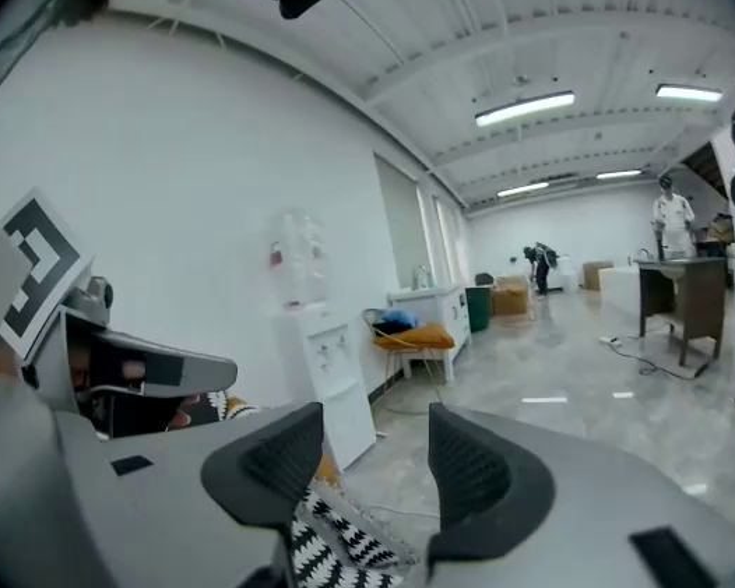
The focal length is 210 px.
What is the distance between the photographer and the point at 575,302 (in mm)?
3257

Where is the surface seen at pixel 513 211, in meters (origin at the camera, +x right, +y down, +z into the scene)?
(3.827, -2.213, 4.689)

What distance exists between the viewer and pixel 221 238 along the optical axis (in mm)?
908

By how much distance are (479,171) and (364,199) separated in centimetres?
370.8

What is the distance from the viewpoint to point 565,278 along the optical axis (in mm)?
4366

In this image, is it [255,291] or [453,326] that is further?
[453,326]

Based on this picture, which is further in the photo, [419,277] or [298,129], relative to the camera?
[419,277]

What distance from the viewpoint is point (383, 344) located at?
1375 millimetres

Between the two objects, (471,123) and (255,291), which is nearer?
(255,291)

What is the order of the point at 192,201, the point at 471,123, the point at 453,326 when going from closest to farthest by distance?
the point at 192,201 → the point at 453,326 → the point at 471,123

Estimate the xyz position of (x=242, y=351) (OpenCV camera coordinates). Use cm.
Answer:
(-60.8, 27.4, 92.7)

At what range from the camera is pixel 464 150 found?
3.018 m

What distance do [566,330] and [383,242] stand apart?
2603 mm

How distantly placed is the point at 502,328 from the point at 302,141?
3.383m

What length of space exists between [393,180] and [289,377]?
2882 mm

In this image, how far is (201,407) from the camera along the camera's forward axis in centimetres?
66.4

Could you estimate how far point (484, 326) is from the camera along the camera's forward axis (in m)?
2.975

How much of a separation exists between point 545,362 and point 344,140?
9.243ft

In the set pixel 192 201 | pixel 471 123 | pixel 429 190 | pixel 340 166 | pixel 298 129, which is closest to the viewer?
pixel 192 201

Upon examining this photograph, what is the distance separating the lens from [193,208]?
2.632 feet

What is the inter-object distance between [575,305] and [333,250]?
4.579 meters

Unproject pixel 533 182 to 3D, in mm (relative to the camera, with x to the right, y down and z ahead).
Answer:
(4040, -2804, 4022)

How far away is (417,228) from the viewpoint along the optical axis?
3.295m
